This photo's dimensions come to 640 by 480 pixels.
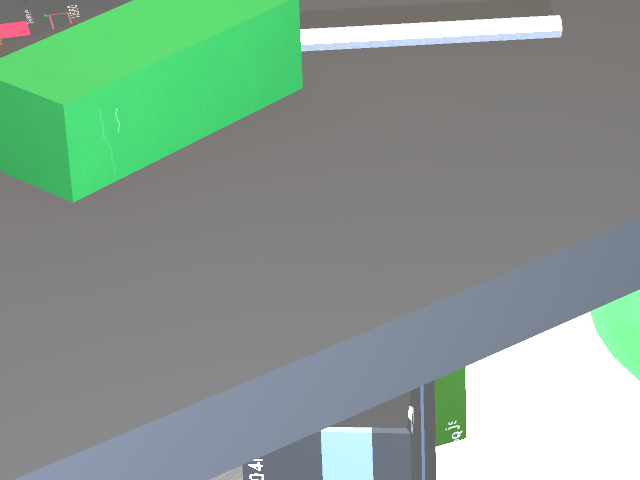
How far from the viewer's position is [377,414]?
50.8cm

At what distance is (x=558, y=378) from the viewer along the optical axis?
86.5 cm

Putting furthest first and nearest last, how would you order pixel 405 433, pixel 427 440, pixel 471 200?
pixel 427 440, pixel 405 433, pixel 471 200

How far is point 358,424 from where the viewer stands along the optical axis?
505 mm

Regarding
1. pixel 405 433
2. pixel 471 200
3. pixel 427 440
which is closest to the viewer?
pixel 471 200

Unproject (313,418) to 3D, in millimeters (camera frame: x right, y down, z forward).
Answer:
(-1, 32, 422)

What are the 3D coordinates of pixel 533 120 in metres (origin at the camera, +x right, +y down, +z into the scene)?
(0.044, -0.025, 0.494)

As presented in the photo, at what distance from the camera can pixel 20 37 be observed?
96.2cm

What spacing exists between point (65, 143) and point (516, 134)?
0.09 m

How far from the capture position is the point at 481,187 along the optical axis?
46.8 centimetres

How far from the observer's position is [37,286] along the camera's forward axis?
0.44m

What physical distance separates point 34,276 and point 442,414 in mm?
395

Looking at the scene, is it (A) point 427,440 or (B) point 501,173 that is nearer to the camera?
(B) point 501,173

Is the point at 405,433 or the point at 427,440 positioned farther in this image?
the point at 427,440

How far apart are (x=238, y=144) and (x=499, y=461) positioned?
0.35 meters

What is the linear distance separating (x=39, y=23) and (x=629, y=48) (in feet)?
1.60

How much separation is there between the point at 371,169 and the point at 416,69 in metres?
0.05

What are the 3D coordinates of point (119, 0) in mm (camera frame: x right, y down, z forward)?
(-84, -100, 992)

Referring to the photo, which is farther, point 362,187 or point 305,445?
point 305,445

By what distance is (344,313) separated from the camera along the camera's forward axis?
427 millimetres

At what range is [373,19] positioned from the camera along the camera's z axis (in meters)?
0.54

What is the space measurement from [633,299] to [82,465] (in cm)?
51.3

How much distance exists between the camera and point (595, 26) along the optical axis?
1.754 feet
